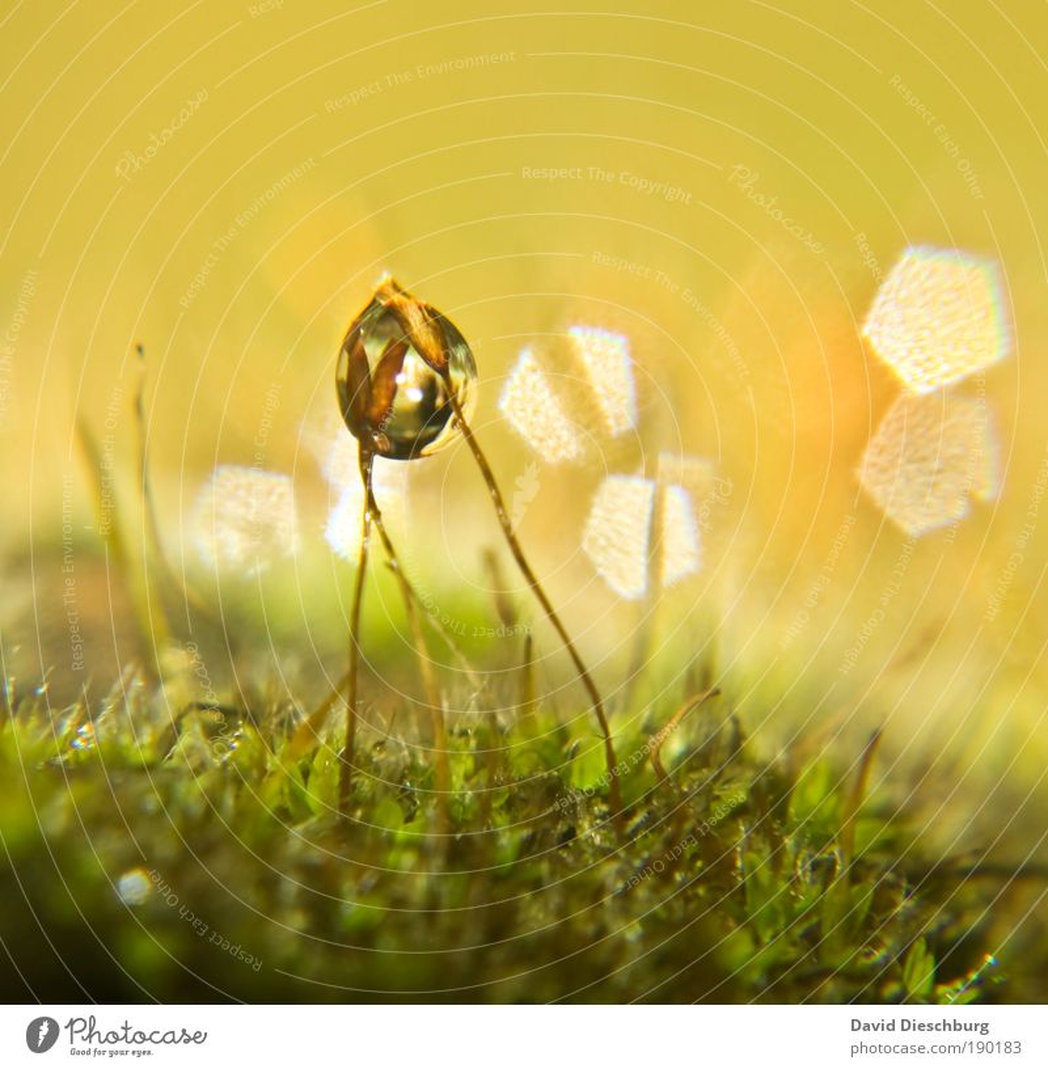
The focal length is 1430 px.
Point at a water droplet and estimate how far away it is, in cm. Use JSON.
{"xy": [404, 376], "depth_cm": 3.0}
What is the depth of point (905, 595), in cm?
3.2
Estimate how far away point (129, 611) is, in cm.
3.1
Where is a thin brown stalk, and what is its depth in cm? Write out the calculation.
Position in the image: (542, 601)
Edges: (444, 374), (621, 829)
Apparent size = √((621 - 444)² + (829 - 374)²) = 488 px
True size ≈ 1.1 cm
Depth = focal length · true size / apparent size = 1430 · 1.1 / 488 = 3.2 cm
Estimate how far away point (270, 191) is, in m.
0.032
